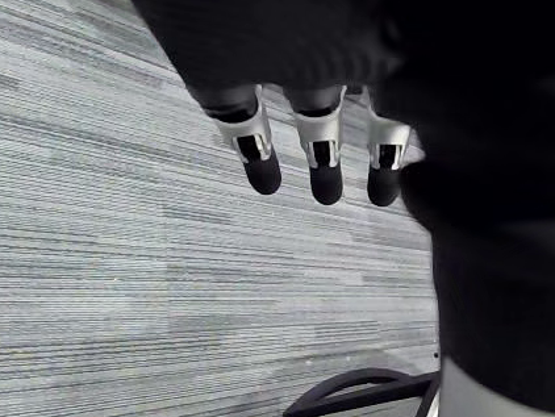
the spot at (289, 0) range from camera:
7 centimeters.
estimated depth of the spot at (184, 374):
54 centimeters.
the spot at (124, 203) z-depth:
63 centimeters.
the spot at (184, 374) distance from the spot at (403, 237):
64 centimeters.
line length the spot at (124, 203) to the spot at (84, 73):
23 centimeters.
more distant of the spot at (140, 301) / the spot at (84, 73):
The spot at (84, 73).
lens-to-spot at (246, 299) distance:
65 centimeters.
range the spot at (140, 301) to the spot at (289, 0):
56 centimeters.
